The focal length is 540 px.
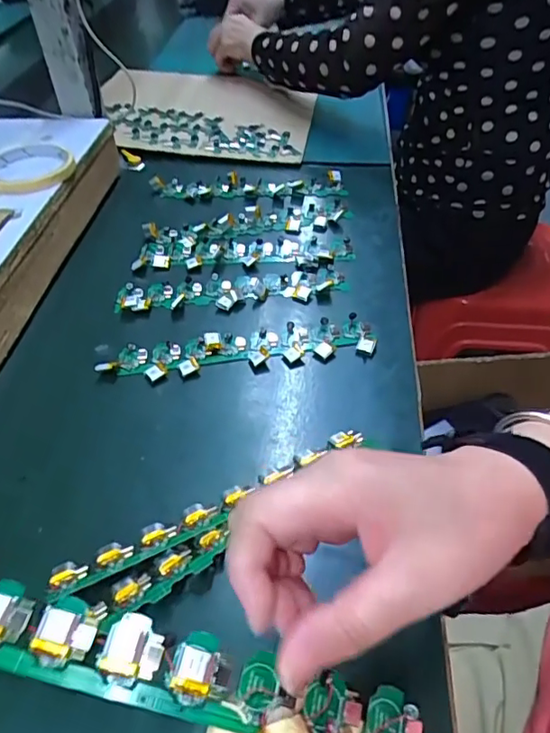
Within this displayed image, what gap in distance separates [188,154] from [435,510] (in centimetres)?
64.0

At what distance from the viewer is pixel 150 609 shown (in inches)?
12.14

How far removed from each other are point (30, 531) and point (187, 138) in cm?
57.9

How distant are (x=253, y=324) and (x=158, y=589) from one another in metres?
0.25

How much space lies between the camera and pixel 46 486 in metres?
0.38

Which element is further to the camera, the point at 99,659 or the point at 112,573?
the point at 112,573

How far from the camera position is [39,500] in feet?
1.22

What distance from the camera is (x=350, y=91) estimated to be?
0.74 metres

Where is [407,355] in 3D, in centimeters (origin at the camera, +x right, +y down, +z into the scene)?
(11.4, -1.0, 46.7)

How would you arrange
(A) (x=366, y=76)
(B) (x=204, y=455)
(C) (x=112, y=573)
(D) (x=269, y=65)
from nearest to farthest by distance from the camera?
(C) (x=112, y=573)
(B) (x=204, y=455)
(A) (x=366, y=76)
(D) (x=269, y=65)

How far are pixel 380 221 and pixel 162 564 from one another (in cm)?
42.4

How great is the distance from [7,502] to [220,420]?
0.16m

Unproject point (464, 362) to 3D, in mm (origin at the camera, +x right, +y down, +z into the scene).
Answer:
(227, -5, 650)

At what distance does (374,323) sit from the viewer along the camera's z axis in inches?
19.23

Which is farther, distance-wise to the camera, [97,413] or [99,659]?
[97,413]

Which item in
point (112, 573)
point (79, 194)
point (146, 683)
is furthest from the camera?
point (79, 194)

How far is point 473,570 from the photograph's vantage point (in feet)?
0.72

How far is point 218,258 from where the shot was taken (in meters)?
0.56

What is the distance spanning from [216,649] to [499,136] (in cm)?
75.3

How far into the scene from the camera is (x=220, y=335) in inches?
18.72

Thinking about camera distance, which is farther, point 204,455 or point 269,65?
point 269,65

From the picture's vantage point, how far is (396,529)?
213mm

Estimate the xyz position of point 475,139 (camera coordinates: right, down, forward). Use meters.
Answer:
(0.278, -0.315, 0.753)
